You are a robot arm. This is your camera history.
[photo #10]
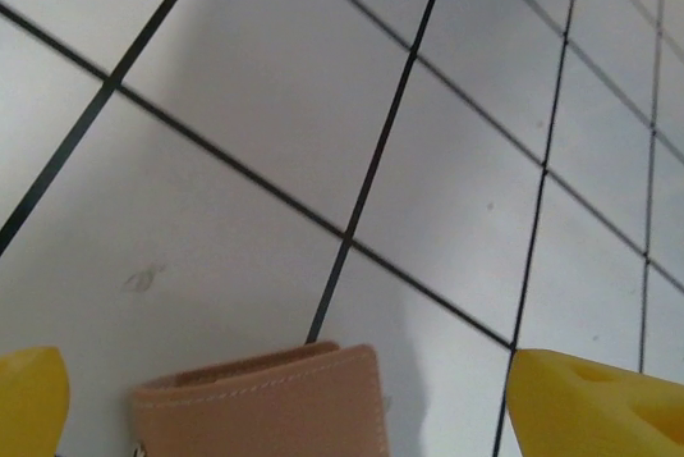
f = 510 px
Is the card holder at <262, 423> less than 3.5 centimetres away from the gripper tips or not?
No.
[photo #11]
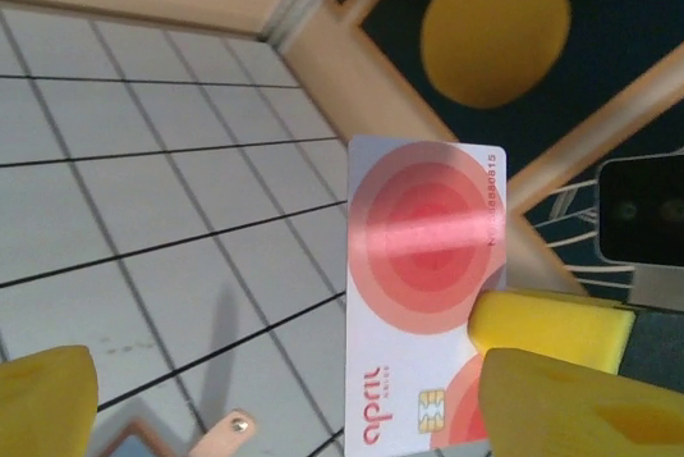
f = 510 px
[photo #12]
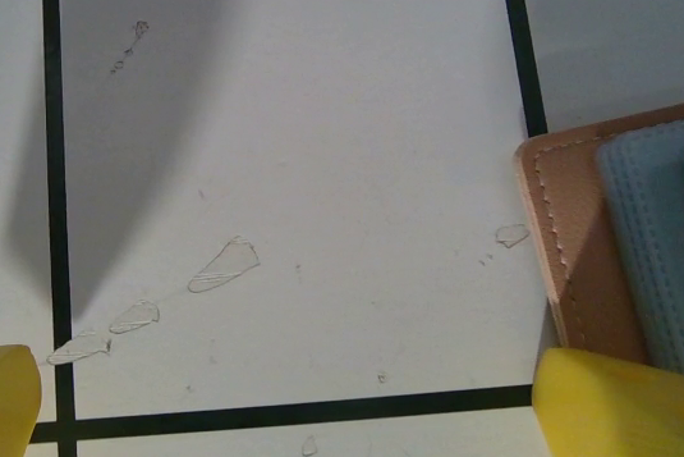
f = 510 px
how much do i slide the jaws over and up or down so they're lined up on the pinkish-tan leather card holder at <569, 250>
Right 5.3 centimetres, then up 2.0 centimetres.
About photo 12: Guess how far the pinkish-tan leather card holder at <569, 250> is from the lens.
About 9.4 centimetres.
